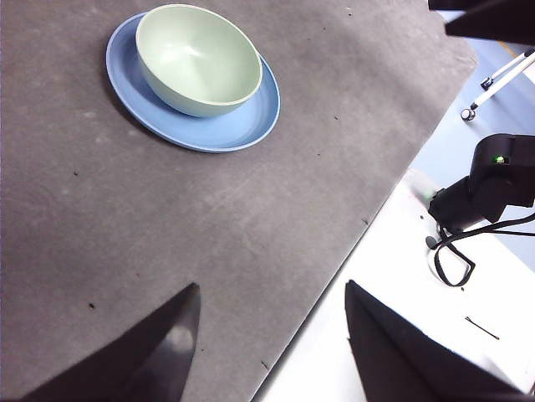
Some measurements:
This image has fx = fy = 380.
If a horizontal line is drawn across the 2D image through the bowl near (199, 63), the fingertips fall below it.
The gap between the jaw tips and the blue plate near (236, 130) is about 35.2 centimetres.
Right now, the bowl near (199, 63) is 41.0 centimetres from the gripper tips.
